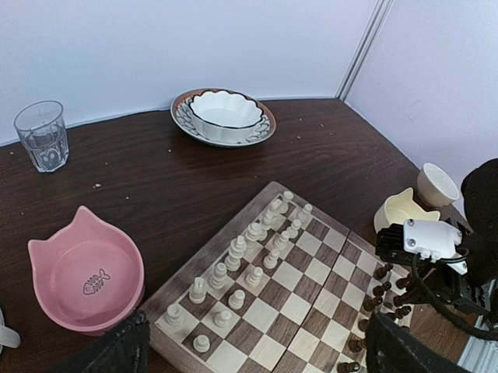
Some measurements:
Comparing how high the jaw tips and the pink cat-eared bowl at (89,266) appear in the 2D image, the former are lower.
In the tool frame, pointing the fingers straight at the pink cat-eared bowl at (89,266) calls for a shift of 195 millimeters to the left and 93 millimeters down.
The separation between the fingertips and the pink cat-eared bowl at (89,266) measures 253 millimeters.
